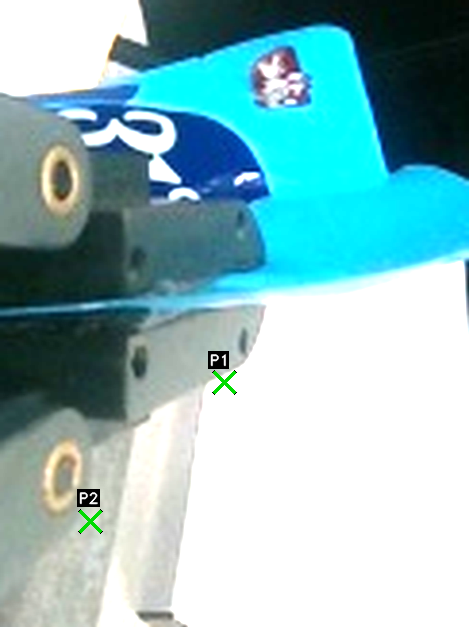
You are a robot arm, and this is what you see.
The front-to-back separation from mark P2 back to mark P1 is 0.3m.
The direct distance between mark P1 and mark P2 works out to 0.4m.
